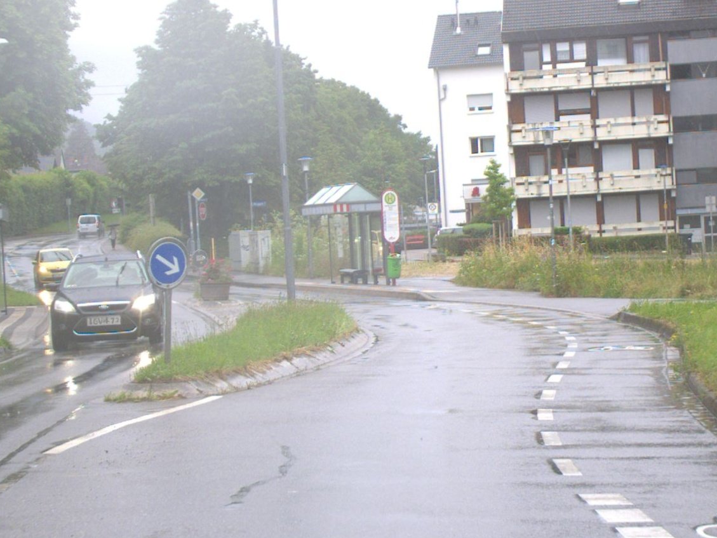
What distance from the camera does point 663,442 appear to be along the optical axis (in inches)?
646

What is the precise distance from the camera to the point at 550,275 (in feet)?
188

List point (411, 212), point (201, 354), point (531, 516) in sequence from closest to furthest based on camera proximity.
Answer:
point (531, 516) → point (201, 354) → point (411, 212)

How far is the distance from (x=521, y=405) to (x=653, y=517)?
7842mm

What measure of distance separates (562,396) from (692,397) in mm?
1677

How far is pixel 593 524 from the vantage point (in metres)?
12.1

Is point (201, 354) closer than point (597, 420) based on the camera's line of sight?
No

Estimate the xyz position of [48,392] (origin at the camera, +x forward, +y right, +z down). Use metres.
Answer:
(21.17, -3.02, 1.20)

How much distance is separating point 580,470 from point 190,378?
275 inches

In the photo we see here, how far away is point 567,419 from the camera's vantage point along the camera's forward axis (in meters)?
18.4

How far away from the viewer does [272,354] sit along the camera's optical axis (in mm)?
23690

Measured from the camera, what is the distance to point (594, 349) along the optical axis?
92.2 feet

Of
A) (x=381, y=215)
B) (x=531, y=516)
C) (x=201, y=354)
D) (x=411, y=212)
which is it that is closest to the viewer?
(x=531, y=516)

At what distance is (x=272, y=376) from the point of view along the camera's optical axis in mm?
23041

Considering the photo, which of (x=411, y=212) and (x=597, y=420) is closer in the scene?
(x=597, y=420)

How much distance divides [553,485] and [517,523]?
193 cm

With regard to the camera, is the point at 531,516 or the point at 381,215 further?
the point at 381,215

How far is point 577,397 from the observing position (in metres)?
20.6

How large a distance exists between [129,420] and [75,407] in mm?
2578

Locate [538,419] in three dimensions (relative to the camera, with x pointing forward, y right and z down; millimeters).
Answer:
(18221, 1503, 1248)

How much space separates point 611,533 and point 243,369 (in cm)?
1059

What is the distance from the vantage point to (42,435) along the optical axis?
17.9 m

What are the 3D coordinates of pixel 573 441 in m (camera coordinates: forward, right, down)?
(16.72, 1.65, 1.31)
